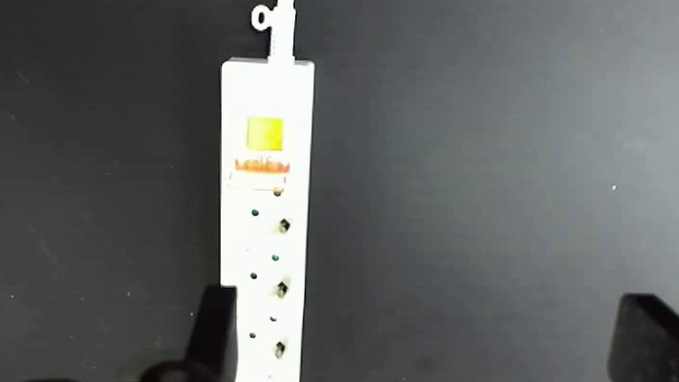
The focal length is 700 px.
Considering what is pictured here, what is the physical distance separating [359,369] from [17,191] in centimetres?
26.2

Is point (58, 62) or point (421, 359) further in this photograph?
point (421, 359)

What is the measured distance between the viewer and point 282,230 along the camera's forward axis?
41.9 centimetres

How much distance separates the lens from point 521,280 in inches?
17.91

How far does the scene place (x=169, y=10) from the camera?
0.423 m

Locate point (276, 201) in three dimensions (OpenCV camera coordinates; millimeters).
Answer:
(-38, 6, 414)

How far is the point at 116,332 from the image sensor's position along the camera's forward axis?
0.485 metres

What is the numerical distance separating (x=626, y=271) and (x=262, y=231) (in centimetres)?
23.0

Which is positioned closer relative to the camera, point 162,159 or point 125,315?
point 162,159

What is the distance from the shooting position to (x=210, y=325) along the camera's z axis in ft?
0.440

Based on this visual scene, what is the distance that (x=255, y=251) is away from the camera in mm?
420

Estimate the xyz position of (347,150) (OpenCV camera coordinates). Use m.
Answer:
(0.004, -0.025, 0.438)

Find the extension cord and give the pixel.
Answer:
(268, 236)

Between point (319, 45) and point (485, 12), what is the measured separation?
0.316ft

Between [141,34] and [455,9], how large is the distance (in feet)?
0.616

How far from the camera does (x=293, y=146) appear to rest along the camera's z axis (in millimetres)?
405

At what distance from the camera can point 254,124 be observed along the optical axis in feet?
1.326

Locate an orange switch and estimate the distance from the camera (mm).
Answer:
(265, 133), 405 mm

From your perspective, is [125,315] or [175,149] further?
[125,315]
